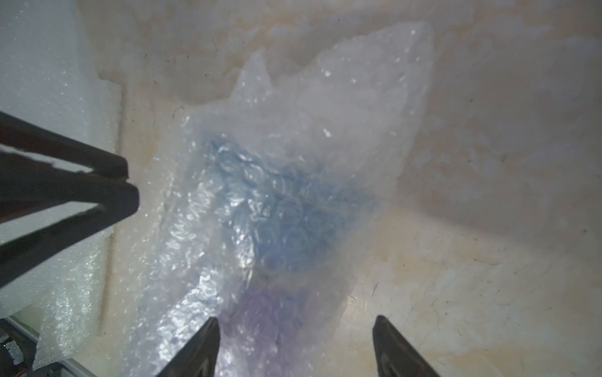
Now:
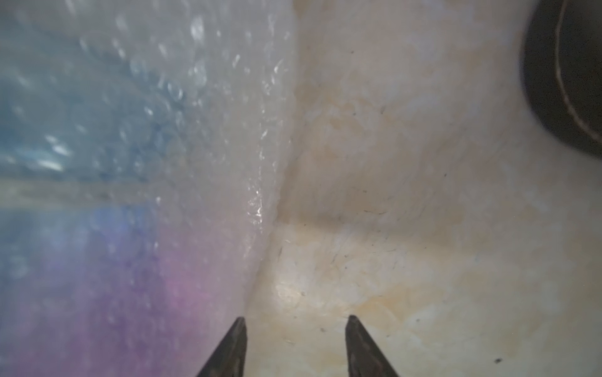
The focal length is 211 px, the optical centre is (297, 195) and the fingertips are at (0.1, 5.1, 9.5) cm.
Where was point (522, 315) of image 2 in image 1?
out of view
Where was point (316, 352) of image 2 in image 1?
out of view
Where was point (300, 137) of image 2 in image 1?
[406, 181]
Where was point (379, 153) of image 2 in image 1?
[497, 201]
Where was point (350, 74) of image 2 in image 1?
[466, 122]
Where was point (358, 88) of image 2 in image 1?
[475, 135]
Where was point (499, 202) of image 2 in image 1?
out of view
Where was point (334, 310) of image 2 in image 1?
[429, 354]
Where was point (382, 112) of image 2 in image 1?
[503, 160]
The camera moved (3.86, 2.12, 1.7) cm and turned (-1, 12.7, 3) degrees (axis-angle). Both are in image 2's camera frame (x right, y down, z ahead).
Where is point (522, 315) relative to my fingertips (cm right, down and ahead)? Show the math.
Match in image 1: out of view, so can't triangulate
Depth by eye ≈ 14.9 cm
Right of the camera ≈ 16.0 cm
Down from the camera ≈ 7.8 cm
Offset = (right, down, depth) − fingertips = (16.0, 7.8, 14.9) − (0.1, 5.1, 9.5) = (15.9, 2.7, 5.4) cm
Between the fingers? no
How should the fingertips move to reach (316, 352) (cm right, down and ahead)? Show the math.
Match in image 1: out of view, so can't triangulate
Depth by eye ≈ 16.4 cm
Right of the camera ≈ 1.5 cm
Down from the camera ≈ 11.3 cm
Offset = (right, down, depth) − fingertips = (1.5, 11.3, 16.4) − (0.1, 5.1, 9.5) = (1.4, 6.2, 6.9) cm
Between the fingers? no
